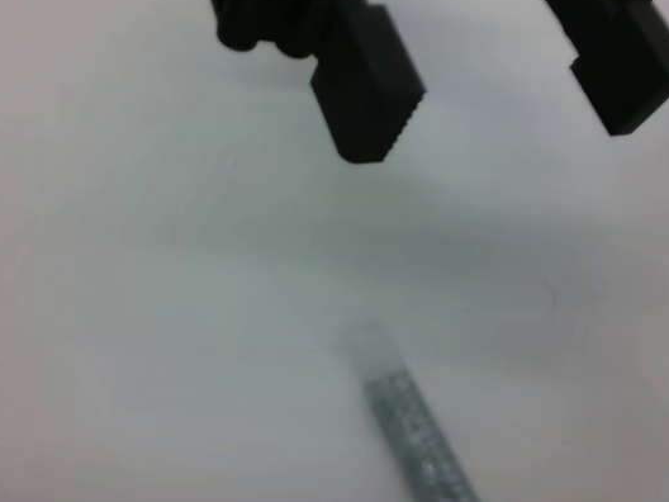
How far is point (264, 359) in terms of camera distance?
0.751 feet

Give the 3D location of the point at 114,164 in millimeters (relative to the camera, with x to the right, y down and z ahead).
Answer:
(-78, -31, 272)

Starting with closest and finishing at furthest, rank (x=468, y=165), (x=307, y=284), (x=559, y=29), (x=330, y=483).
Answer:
(x=330, y=483), (x=307, y=284), (x=468, y=165), (x=559, y=29)

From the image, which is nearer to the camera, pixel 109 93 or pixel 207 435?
pixel 207 435

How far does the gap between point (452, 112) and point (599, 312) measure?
0.100 metres

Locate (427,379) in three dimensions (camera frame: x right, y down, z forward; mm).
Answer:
(28, 38, 230)

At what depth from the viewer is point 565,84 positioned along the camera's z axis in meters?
0.320

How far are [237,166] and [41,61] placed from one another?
9.5cm

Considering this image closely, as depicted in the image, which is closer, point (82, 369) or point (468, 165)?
point (82, 369)

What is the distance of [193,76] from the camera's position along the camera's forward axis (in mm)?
303

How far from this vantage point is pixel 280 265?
251mm

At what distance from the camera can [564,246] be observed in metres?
0.266

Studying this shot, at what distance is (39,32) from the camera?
312mm

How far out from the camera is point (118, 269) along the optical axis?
244 mm

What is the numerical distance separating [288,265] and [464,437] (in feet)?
0.254

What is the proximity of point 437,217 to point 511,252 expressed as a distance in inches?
1.10

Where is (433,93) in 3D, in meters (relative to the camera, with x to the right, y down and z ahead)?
(0.040, -0.064, 0.310)

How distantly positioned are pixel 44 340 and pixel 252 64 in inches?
5.62

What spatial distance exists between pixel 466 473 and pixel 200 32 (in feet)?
0.684

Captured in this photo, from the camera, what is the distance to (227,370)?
8.88 inches

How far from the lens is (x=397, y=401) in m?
0.215

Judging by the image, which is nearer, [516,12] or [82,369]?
[82,369]

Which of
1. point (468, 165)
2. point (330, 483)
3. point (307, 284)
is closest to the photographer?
point (330, 483)
